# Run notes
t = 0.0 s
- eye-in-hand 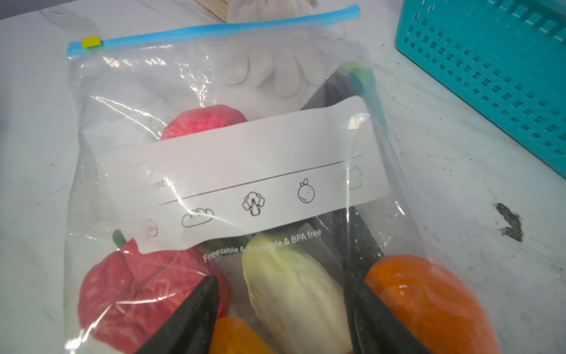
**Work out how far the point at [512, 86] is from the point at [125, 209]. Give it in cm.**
~31.8 cm

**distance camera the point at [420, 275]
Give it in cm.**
~8.7 cm

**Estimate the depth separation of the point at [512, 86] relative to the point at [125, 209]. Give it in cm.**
~8.4 cm

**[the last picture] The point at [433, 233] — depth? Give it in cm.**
~17.2 cm

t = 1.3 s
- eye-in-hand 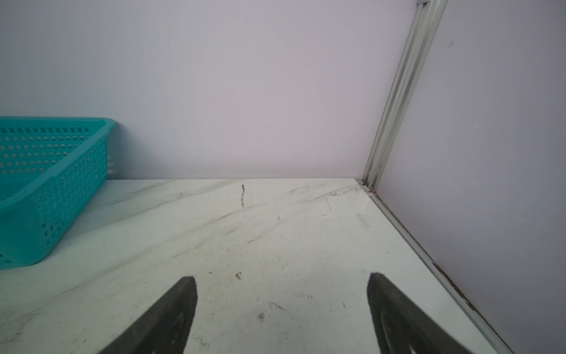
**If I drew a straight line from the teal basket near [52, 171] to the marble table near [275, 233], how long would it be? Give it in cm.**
~29.0 cm

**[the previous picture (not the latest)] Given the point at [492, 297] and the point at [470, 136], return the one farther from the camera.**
the point at [470, 136]

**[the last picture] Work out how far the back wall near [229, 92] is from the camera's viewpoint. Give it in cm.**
~39.0 cm

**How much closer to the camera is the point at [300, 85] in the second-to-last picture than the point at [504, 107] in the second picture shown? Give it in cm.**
3.7 cm

